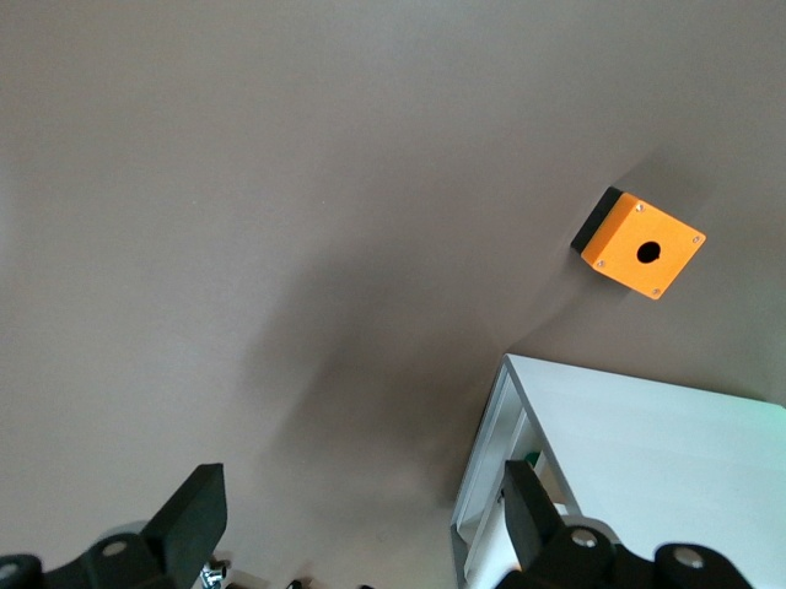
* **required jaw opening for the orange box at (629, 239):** 9.6 cm
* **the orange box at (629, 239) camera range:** 42.3 cm
